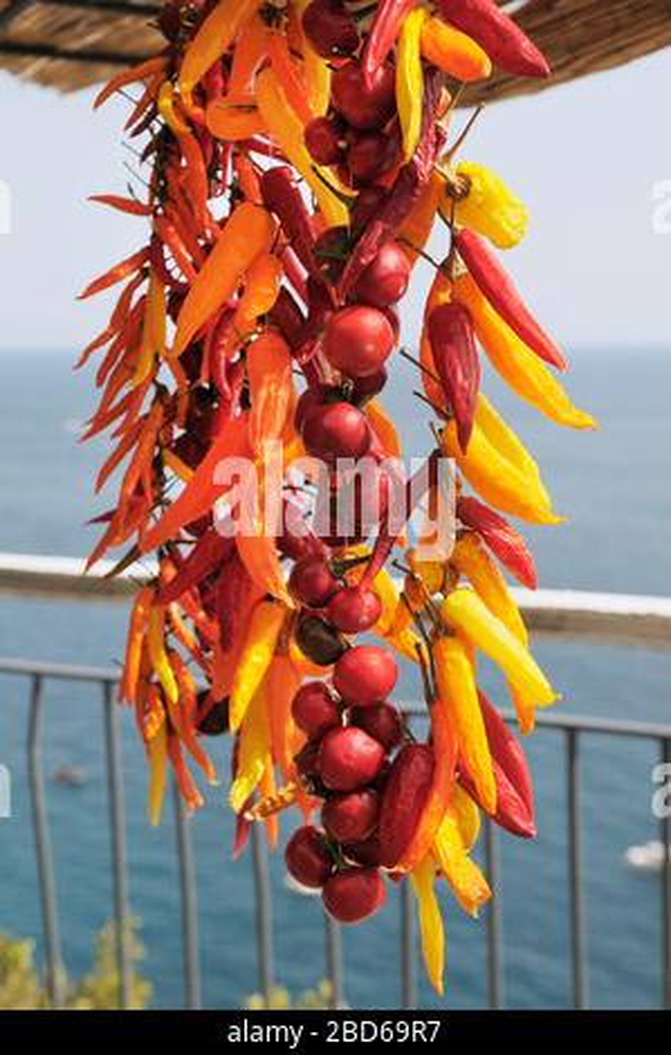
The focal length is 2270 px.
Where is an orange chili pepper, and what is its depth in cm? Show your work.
Position in the image: (436, 789)
Opposite edges: (411, 869), (447, 708)
Apparent size = sqrt((447 - 411)^2 + (869 - 708)^2) = 165 px
Physical size: about 9.2 cm
Distance = focal length * physical size / apparent size = 2270 * 9.2 / 165 = 126.6 cm
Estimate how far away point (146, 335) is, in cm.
155.4
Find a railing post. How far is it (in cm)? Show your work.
Position in the image: (43, 847)
Opposite edges: (32, 679), (57, 1006)
Apparent size = sqrt((57 - 32)^2 + (1006 - 679)^2) = 328 px
Physical size: about 45.8 cm
Distance = focal length * physical size / apparent size = 2270 * 45.8 / 328 = 317.0 cm
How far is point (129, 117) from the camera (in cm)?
158.5
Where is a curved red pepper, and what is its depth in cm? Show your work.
Position in the image: (400, 189)
Opposite edges: (342, 297), (443, 77)
Apparent size = sqrt((443 - 342)^2 + (297 - 77)^2) = 242 px
Physical size: about 13.0 cm
Distance = focal length * physical size / apparent size = 2270 * 13.0 / 242 = 121.9 cm
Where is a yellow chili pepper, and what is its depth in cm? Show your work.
Position in the image: (497, 604)
Opposite edges: (470, 533), (532, 726)
Apparent size = sqrt((532 - 470)^2 + (726 - 533)^2) = 203 px
Physical size: about 11.7 cm
Distance = focal length * physical size / apparent size = 2270 * 11.7 / 203 = 130.8 cm
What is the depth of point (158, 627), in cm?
164.8
